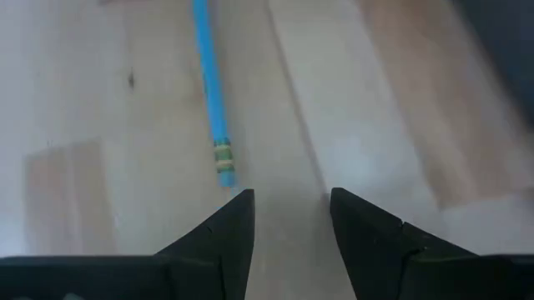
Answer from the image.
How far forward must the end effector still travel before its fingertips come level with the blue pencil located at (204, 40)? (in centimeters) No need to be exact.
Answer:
About 5cm, forward only.
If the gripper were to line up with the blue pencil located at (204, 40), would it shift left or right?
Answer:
The answer is left.
